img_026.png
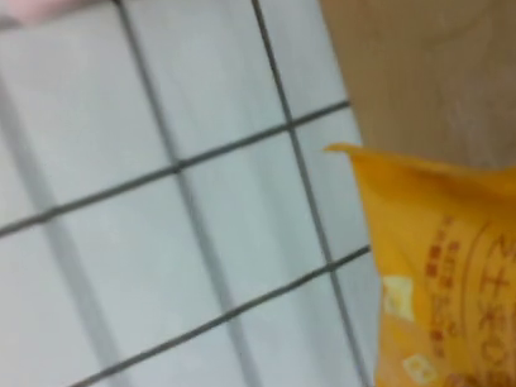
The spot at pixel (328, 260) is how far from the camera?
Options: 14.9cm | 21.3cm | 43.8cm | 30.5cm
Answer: 30.5cm
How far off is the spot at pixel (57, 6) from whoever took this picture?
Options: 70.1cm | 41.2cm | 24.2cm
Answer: 24.2cm
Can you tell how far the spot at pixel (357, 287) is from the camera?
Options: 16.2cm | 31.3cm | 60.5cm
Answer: 31.3cm
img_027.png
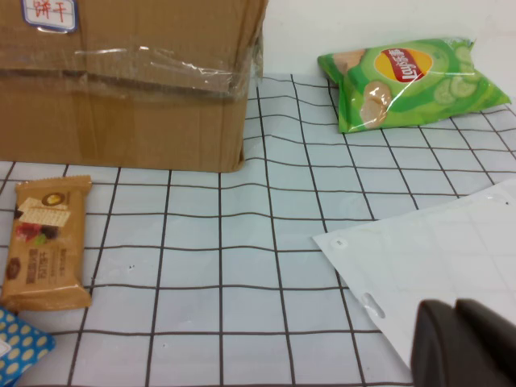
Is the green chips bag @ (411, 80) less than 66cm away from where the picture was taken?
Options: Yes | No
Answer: Yes
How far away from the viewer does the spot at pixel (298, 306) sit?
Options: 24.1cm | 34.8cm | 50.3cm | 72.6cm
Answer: 34.8cm
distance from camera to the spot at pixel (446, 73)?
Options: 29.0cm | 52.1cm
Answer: 52.1cm
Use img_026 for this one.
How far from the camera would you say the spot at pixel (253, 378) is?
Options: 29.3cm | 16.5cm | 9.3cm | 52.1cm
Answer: 29.3cm
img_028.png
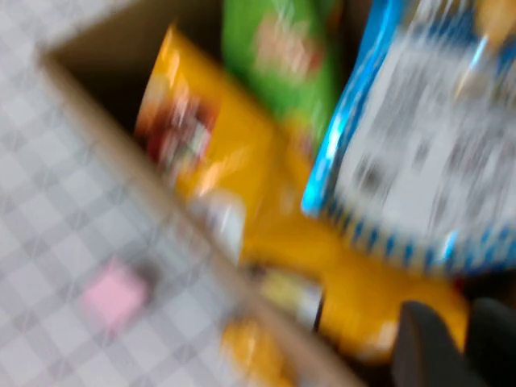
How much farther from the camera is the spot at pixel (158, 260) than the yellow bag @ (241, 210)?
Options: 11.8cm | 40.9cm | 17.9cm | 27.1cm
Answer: 11.8cm
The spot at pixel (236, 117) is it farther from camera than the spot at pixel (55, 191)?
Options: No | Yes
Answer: No
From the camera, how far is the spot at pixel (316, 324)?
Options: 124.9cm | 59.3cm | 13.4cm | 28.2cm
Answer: 28.2cm
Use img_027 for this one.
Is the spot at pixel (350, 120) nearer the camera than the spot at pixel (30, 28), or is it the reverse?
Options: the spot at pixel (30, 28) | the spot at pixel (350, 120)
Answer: the spot at pixel (30, 28)
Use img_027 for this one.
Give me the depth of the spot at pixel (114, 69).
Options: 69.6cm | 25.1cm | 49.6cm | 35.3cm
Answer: 35.3cm
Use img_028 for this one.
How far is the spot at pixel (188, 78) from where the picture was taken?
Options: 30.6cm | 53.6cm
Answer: 30.6cm
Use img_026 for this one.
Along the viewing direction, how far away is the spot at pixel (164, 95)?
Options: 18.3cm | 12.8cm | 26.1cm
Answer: 26.1cm
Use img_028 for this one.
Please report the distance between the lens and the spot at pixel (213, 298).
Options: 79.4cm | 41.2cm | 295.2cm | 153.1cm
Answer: 41.2cm
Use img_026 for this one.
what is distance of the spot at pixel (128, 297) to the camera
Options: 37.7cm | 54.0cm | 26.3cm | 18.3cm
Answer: 26.3cm
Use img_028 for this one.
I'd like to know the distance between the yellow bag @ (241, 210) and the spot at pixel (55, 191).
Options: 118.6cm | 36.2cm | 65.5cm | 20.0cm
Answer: 20.0cm
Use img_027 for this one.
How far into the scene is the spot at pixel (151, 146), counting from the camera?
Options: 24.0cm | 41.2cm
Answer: 41.2cm
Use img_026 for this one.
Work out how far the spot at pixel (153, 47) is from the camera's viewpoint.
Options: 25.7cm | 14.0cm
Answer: 25.7cm
